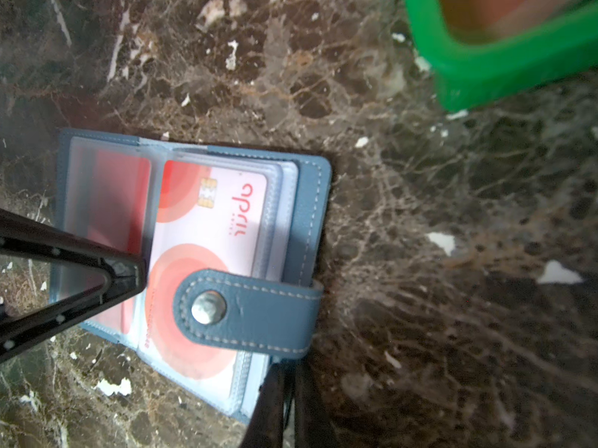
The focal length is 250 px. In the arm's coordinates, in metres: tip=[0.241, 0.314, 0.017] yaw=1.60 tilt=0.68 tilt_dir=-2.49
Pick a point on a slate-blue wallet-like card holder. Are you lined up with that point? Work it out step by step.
Slate-blue wallet-like card holder: pixel (305, 217)
Going straight down, the gripper lands at: (287, 374)
Error right in the picture ≈ 0.009 m
Error up in the picture ≈ 0.055 m
Picture right, in the arm's axes = (cos(yaw), sin(yaw)) = (cos(1.60), sin(1.60)) = (-0.029, 1.000)
Picture up, in the arm's axes = (-sin(yaw), cos(yaw)) = (-1.000, -0.029)
Move = error right × picture right + error up × picture up = 0.009 × (-0.029, 1.000) + 0.055 × (-1.000, -0.029) = (-0.055, 0.007) m
Target = tip + move = (0.241, 0.314) + (-0.055, 0.007) = (0.186, 0.321) m
Distance to move = √((-0.055)² + 0.007²) = 0.055 m
Lined up (within 0.02 m)? 0.055 ≥ 0.02, so no
